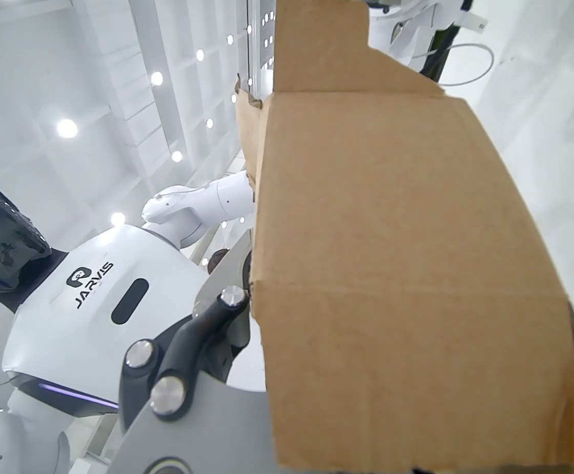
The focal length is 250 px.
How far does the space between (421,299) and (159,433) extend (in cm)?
6.6

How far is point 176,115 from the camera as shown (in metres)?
4.385

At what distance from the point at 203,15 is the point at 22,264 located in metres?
5.878

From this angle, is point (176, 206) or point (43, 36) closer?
point (176, 206)

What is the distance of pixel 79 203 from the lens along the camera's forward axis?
3539mm

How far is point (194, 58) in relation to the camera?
4.383 m

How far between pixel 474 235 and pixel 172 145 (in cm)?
544.8

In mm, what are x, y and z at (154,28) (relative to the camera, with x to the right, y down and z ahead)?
(-2142, -3386, 3559)

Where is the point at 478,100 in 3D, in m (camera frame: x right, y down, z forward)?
(0.265, -0.188, 0.326)

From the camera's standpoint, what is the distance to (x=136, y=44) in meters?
3.535

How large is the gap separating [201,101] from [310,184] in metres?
5.815

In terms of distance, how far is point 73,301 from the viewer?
30.1 cm

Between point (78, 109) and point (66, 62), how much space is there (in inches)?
24.71

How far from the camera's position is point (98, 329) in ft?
0.990

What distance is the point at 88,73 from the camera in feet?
10.641

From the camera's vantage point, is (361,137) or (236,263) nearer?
(361,137)

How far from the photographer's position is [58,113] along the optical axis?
3054mm

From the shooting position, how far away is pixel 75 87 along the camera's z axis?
3142 mm

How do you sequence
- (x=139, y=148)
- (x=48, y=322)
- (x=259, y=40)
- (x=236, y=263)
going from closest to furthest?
(x=236, y=263), (x=48, y=322), (x=139, y=148), (x=259, y=40)

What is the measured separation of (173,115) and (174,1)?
1843 millimetres

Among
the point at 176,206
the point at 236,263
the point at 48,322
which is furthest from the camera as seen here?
the point at 176,206

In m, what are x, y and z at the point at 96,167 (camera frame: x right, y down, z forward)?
(-3.054, -1.116, 3.656)

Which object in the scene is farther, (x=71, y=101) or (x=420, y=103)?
(x=71, y=101)
